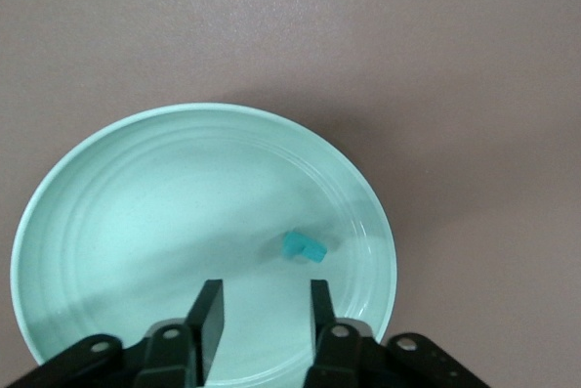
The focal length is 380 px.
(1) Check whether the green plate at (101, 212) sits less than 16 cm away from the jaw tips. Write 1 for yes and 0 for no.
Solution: 1
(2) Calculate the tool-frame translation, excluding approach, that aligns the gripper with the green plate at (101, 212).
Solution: left: 9.1 cm and up: 2.9 cm
